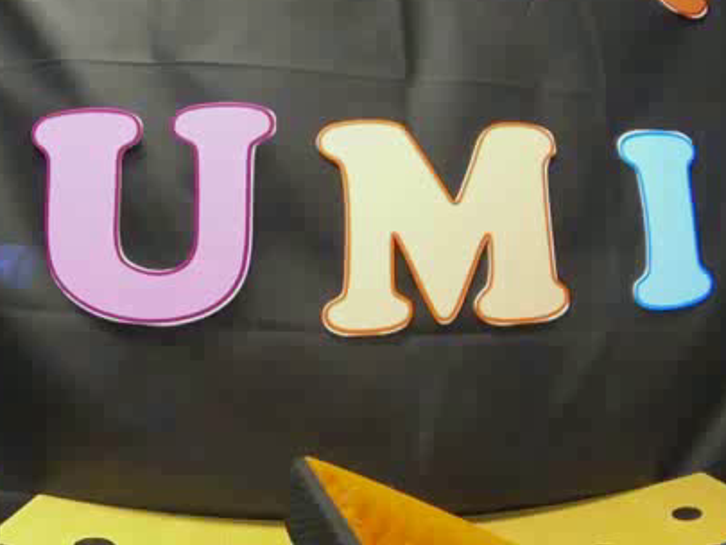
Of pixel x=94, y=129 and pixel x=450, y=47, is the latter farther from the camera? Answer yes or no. Yes.
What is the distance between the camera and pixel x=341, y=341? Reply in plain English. I'd say 657 mm.
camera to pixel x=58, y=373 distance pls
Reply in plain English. Estimated at 594 mm.
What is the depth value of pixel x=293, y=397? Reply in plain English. It's roughly 649 mm from the lens.
